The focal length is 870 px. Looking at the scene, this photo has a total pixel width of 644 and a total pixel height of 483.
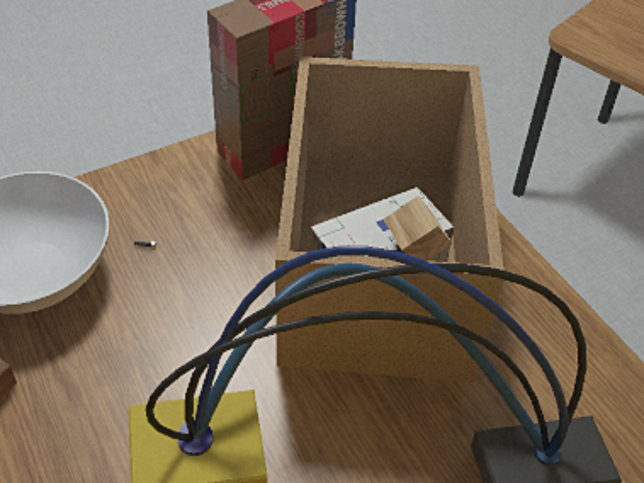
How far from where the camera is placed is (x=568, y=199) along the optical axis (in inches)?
84.08

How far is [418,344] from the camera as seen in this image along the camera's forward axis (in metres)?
0.86

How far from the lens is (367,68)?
0.97 metres

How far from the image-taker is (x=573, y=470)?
811 mm

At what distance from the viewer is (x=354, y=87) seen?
0.99 metres

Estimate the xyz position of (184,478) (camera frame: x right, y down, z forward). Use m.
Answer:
(-0.105, 0.179, 0.670)

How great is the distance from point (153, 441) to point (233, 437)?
0.06 m

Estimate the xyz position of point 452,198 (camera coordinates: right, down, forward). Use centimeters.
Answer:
(15.5, -5.3, 104.8)

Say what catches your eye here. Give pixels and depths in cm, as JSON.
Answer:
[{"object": "bowl", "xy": [19, 242], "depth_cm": 99.4}, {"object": "cube", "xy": [417, 230], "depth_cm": 82.7}, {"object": "box", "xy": [269, 62], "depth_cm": 97.0}]

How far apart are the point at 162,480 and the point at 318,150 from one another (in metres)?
0.51

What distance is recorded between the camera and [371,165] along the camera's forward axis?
3.549 ft

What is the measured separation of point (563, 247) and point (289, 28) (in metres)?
1.25

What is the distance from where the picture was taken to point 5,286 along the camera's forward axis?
3.125 feet

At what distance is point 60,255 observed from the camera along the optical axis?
984mm
